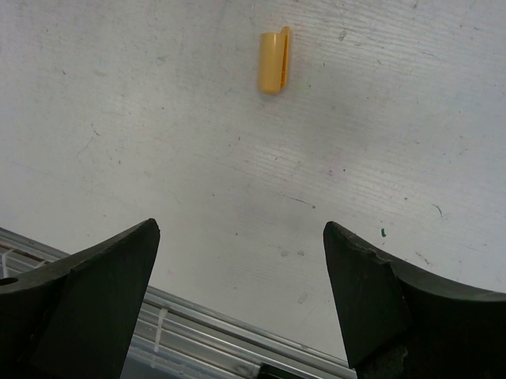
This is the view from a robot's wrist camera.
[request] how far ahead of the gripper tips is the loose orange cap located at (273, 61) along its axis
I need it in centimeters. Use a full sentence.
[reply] For the fingertips to be even with the loose orange cap located at (273, 61), the arm must advance 12.3 cm.
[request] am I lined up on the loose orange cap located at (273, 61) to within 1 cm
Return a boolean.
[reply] false
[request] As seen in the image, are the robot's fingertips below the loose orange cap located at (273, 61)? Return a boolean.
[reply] True.
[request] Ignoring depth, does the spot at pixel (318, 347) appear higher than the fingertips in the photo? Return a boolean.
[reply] False.
